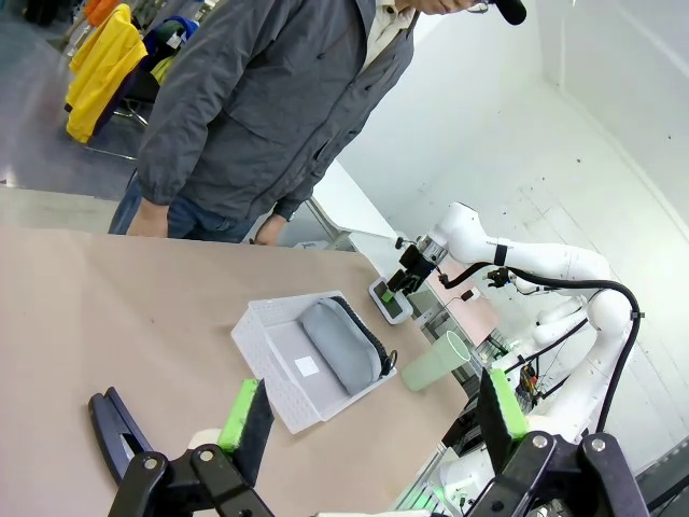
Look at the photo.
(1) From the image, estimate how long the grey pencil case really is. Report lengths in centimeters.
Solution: 18.9 cm
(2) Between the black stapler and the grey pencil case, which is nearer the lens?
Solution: The black stapler
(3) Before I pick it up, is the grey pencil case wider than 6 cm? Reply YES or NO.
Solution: YES
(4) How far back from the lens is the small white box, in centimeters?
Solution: 108.7 cm
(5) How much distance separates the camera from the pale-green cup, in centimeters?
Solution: 89.9 cm
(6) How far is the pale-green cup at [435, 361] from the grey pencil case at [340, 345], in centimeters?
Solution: 30.6 cm
